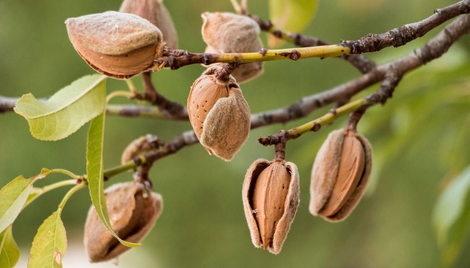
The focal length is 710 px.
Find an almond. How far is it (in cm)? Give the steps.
Pixel: (116, 42)
Opposite edges: (67, 31), (161, 53)
Size in the image = √((161 - 67)² + (53 - 31)²) = 97 px
Physical size ≈ 3.7 cm
Depth = focal length · physical size / size in the image = 710 · 3.7 / 97 = 27.1 cm
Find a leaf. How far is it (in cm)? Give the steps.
Pixel: (99, 173)
Opposite edges: (91, 121), (121, 243)
Size in the image = √((121 - 91)² + (243 - 121)²) = 126 px
Physical size ≈ 5.5 cm
Depth = focal length · physical size / size in the image = 710 · 5.5 / 126 = 31.0 cm
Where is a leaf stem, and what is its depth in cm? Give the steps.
Pixel: (49, 189)
Opposite edges: (23, 205), (76, 179)
Size in the image = √((76 - 23)² + (205 - 179)²) = 59 px
Physical size ≈ 2.7 cm
Depth = focal length · physical size / size in the image = 710 · 2.7 / 59 = 32.5 cm
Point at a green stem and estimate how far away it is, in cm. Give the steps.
Pixel: (284, 54)
Opposite edges: (211, 62), (350, 49)
Size in the image = √((350 - 211)² + (62 - 49)²) = 140 px
Physical size ≈ 5.1 cm
Depth = focal length · physical size / size in the image = 710 · 5.1 / 140 = 25.9 cm
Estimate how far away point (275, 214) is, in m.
0.28
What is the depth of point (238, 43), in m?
0.32
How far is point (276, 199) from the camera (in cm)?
28.1
